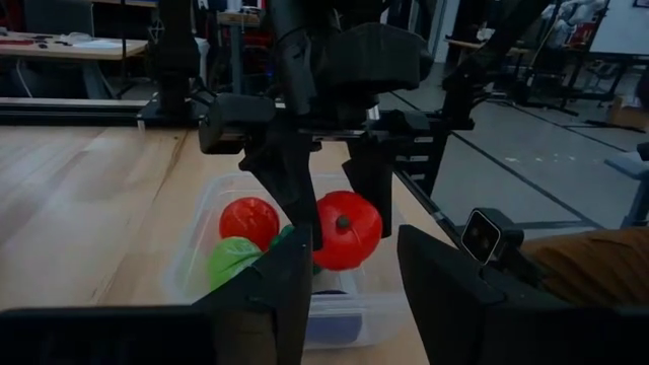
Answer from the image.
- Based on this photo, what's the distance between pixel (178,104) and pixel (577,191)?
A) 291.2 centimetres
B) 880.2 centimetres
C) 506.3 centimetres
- A) 291.2 centimetres
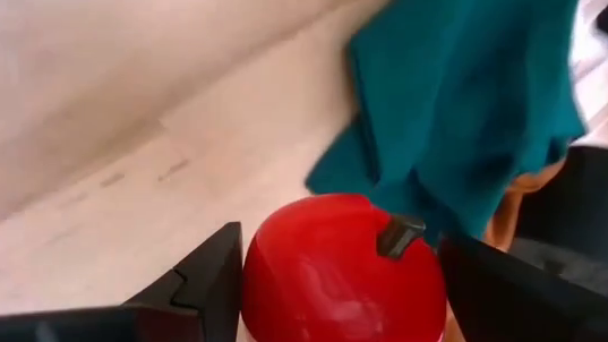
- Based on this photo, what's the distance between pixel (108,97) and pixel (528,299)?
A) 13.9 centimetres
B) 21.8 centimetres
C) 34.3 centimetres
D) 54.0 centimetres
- A) 13.9 centimetres
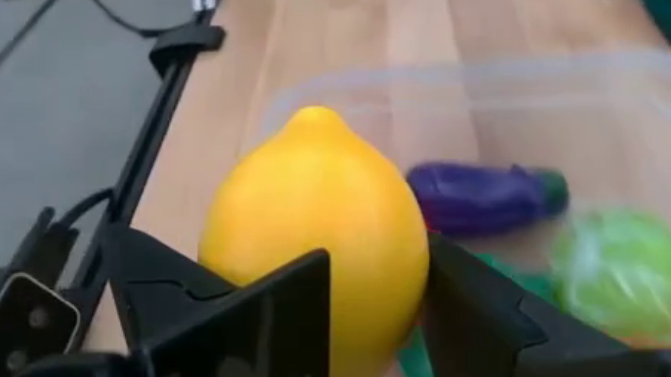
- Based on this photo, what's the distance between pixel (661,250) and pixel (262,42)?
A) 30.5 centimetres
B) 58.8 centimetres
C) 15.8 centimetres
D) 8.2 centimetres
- A) 30.5 centimetres
